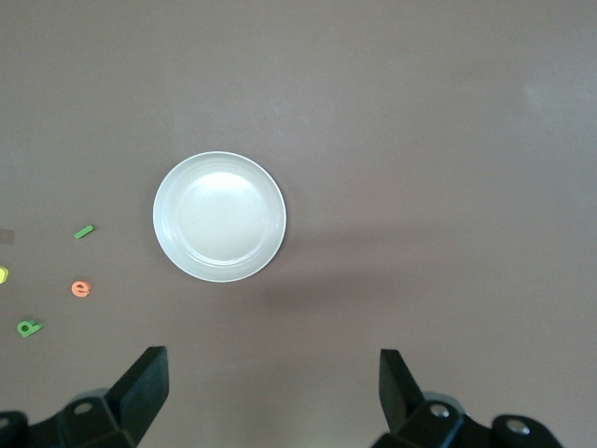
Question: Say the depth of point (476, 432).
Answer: About 4.0 in.

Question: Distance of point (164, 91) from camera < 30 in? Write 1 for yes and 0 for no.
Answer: 1

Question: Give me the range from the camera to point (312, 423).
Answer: About 24.4 in.

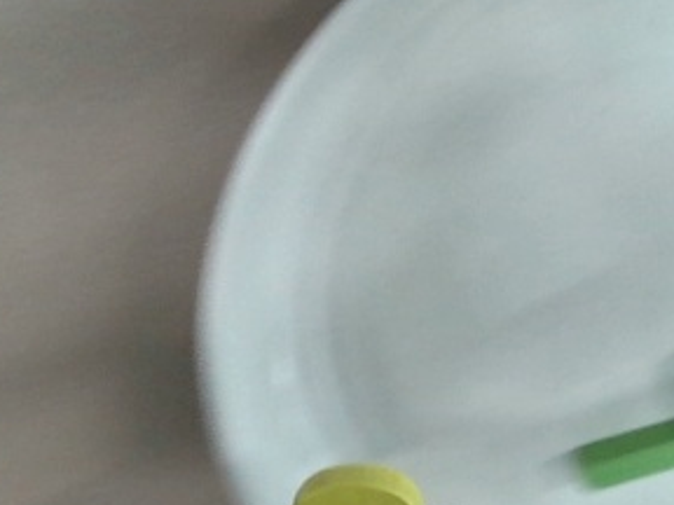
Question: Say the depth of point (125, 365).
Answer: About 8.1 in.

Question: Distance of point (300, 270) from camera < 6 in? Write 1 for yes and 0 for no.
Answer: 0

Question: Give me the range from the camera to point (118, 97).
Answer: About 7.3 in.

